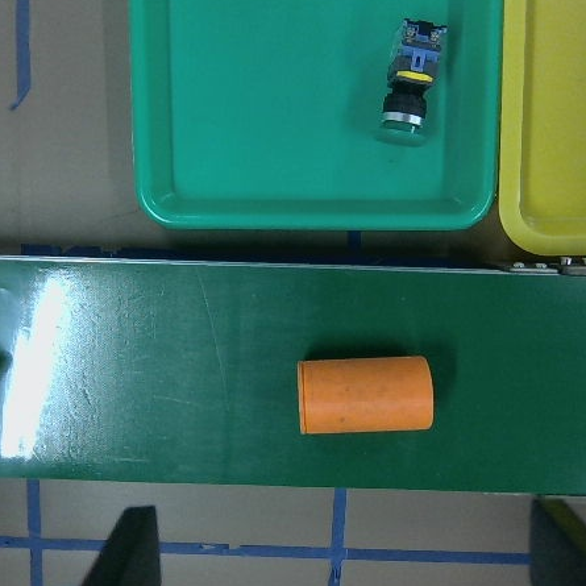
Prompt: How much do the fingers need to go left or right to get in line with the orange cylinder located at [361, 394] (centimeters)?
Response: 2.8 centimeters right

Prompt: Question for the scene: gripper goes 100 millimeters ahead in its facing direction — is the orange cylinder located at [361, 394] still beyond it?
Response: yes

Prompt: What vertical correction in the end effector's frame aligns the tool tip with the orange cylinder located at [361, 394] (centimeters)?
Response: 2.7 centimeters down

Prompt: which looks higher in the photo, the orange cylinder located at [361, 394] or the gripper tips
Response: the orange cylinder located at [361, 394]

